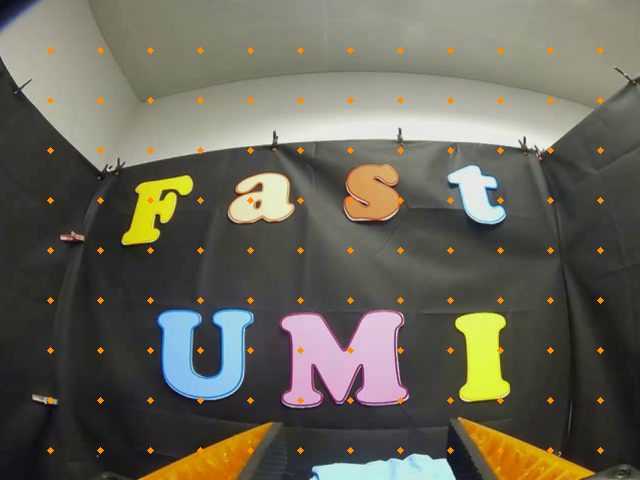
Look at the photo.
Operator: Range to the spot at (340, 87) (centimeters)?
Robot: 226.0 cm.
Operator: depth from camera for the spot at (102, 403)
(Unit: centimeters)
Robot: 83.0 cm.
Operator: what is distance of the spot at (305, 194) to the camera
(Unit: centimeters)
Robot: 118.3 cm.
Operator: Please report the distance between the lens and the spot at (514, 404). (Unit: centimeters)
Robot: 71.9 cm.
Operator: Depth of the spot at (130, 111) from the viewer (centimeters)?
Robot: 223.7 cm.
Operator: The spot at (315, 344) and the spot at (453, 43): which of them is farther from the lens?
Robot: The spot at (453, 43).
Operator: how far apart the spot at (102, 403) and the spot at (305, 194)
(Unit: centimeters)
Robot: 114.1 cm.
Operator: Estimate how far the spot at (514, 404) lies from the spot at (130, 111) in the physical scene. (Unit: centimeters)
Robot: 321.4 cm.
